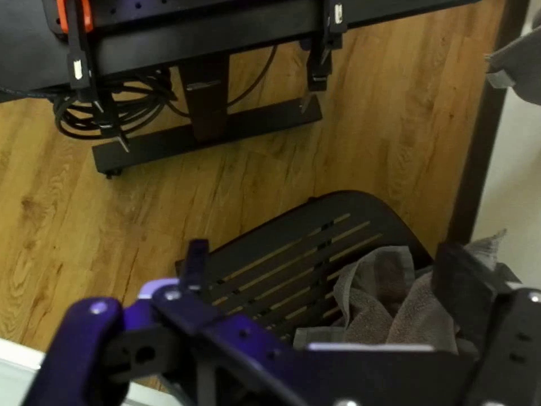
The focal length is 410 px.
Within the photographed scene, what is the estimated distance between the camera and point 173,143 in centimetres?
107.5

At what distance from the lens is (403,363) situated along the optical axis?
9.3cm

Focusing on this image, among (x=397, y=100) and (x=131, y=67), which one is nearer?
(x=131, y=67)

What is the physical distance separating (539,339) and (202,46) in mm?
377

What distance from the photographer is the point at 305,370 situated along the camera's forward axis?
0.258ft

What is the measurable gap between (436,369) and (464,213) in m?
1.235

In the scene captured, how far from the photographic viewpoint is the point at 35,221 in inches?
44.63

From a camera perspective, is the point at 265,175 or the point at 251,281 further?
the point at 265,175

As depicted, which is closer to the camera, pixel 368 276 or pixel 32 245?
pixel 368 276

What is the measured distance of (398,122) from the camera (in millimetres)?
1255

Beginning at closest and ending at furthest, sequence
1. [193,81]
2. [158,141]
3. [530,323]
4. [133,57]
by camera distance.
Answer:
[530,323] → [133,57] → [193,81] → [158,141]

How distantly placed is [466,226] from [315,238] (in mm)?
700

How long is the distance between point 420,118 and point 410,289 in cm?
74.7

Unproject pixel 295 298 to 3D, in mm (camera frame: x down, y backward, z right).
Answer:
(156, -678, 39)

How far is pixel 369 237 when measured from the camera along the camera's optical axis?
68.5 cm

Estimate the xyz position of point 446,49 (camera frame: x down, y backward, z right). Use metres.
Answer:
(-0.462, -1.284, 0.530)

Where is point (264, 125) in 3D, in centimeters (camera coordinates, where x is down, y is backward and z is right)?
(-20.8, -111.1, -1.9)

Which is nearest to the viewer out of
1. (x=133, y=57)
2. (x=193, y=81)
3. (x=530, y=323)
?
(x=530, y=323)

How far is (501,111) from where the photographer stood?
1.162 meters

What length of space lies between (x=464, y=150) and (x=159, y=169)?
902 mm

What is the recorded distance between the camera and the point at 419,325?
633 mm

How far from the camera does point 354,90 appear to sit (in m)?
1.248

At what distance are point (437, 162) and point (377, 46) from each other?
1.280 feet
